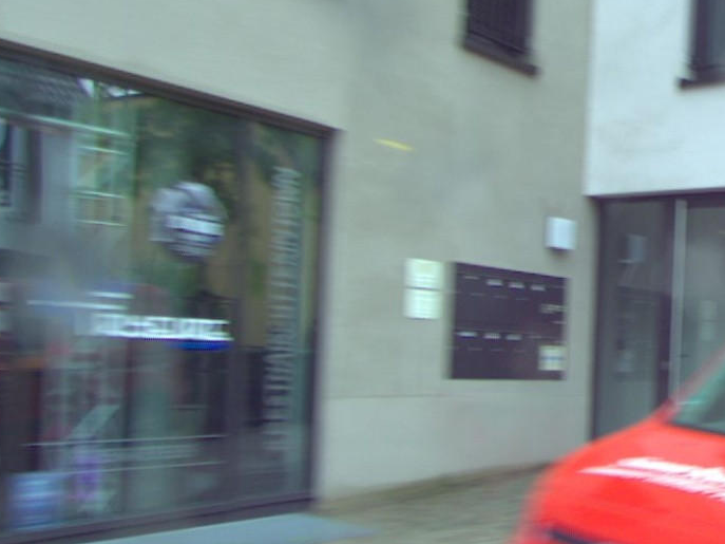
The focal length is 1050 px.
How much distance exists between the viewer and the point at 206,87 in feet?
23.0

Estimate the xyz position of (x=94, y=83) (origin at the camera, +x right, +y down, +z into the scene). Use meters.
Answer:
(-1.55, -1.07, 6.89)

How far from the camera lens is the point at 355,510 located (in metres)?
7.56

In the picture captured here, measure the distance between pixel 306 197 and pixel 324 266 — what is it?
1.92ft

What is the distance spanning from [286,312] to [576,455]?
392cm

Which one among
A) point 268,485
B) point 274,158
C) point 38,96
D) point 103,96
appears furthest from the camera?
point 274,158

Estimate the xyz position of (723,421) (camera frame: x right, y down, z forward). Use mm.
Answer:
(1435, 575, 3999)

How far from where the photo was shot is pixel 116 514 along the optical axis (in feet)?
23.6

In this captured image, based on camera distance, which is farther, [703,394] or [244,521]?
[244,521]

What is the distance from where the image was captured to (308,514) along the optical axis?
24.0 ft

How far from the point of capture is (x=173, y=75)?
684cm

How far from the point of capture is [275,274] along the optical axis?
24.4ft

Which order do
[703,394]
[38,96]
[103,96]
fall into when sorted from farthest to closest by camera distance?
[103,96] > [38,96] > [703,394]

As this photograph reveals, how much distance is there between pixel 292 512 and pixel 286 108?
265cm

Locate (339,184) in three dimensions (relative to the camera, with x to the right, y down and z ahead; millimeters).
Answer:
(-136, -591, 7733)

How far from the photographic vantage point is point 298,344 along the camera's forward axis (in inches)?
314

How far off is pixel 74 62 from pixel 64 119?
14.0 inches

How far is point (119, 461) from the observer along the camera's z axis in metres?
6.82

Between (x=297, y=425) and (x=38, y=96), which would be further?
(x=297, y=425)

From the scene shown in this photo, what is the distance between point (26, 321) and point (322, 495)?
7.74 ft

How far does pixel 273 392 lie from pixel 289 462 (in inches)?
28.0

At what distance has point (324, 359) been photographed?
765 centimetres
